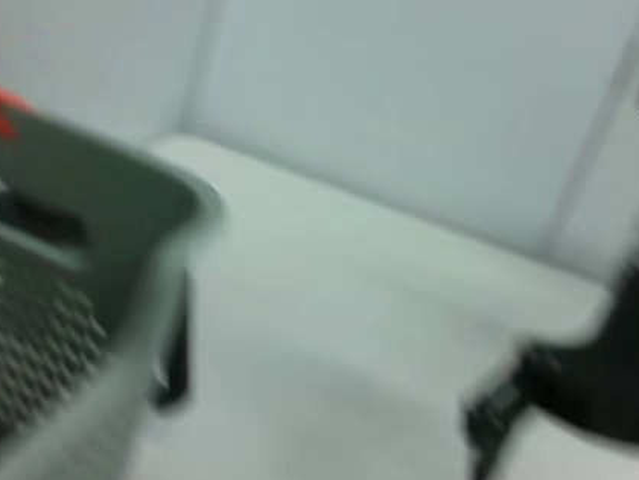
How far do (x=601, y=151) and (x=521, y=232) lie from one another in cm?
10.8

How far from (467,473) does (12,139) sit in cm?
31.7

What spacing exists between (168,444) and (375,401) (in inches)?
5.65

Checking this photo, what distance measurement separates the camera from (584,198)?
0.884 metres

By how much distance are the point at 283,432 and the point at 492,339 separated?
8.72 inches

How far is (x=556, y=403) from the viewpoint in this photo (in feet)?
1.425

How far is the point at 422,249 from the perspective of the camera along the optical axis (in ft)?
2.642

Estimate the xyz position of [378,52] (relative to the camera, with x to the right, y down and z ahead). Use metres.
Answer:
(0.056, -0.179, 0.884)

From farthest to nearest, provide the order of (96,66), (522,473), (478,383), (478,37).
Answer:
(478,37)
(96,66)
(478,383)
(522,473)

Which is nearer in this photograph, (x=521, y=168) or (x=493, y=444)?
(x=493, y=444)

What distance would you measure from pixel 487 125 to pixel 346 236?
19.5 centimetres

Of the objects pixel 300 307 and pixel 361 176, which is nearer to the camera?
pixel 300 307

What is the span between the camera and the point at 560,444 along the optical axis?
1.956 ft

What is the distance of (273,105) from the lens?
36.89 inches

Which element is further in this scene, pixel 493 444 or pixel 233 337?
pixel 233 337

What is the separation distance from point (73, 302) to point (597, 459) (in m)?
0.349

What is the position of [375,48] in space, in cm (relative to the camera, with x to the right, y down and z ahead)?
(5.3, -18.3, 88.3)

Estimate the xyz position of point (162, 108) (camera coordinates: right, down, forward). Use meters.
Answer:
(-0.155, -0.129, 0.903)

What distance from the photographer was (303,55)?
906 mm

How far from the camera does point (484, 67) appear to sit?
0.861m

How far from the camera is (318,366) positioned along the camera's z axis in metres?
0.601

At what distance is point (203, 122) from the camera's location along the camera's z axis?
3.136ft

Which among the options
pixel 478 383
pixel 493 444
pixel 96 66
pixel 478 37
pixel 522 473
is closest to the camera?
pixel 493 444
